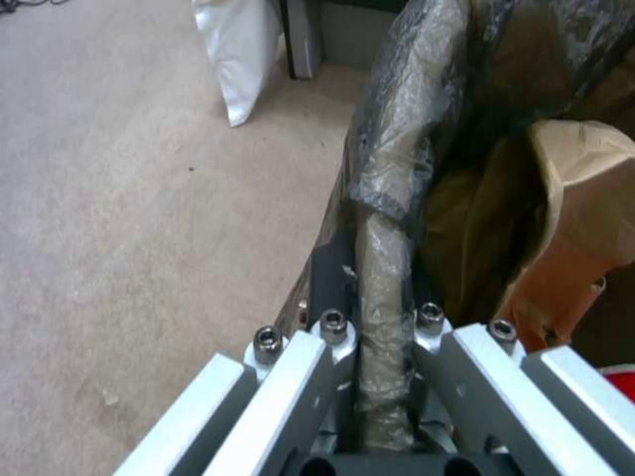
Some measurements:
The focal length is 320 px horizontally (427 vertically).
Question: Which has the larger depth value, point (617, 225) or point (138, 195)?
Answer: point (138, 195)

Question: What's the z-distance of point (81, 229) from the camera? Give it in inches.
Answer: 28 inches

Question: Which of these two is further from the camera: point (132, 63), point (423, 34)?
Answer: point (132, 63)

Question: Estimate the camera's range to point (172, 361). Give it in inches.
Answer: 21 inches

